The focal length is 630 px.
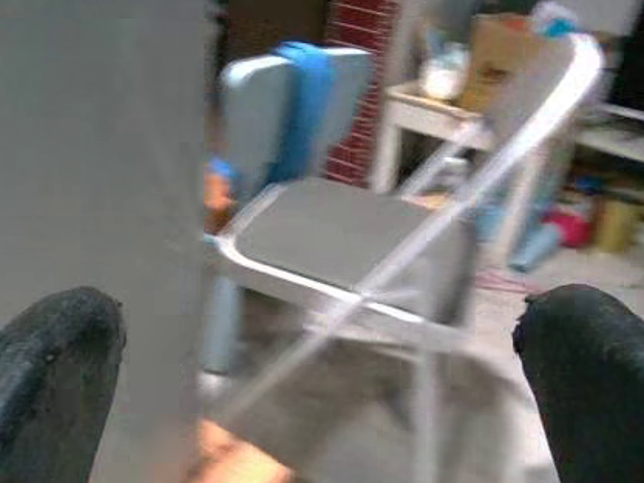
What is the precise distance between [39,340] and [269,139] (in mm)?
1029

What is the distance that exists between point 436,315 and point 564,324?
30.66 inches

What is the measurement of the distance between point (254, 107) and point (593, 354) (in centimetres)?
97.6

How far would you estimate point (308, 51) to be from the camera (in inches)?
41.73

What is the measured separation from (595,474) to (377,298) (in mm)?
756

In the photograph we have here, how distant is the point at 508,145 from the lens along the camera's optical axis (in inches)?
29.87

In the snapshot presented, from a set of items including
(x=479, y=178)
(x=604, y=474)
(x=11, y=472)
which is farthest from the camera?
(x=479, y=178)

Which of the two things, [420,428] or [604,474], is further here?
[420,428]

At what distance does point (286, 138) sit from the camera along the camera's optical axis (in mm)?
1097

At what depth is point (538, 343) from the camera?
0.320ft

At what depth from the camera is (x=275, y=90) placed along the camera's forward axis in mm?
1035

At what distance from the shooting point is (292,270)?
88.7 cm

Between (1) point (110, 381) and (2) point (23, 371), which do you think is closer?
(2) point (23, 371)

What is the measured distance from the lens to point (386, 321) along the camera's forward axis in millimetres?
861

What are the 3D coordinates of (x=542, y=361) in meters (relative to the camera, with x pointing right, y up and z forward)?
(0.033, -0.018, 0.096)

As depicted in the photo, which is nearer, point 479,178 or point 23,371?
point 23,371

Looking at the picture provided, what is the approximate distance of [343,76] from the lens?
1.165 m

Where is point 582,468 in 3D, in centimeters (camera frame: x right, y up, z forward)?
(3.5, -3.1, 8.5)

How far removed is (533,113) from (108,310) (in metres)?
0.748

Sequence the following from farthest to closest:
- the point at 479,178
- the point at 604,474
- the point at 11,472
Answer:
1. the point at 479,178
2. the point at 604,474
3. the point at 11,472

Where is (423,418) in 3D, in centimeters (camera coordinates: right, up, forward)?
(14.3, -25.2, 88.4)

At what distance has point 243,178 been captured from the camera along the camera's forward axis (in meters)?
1.087
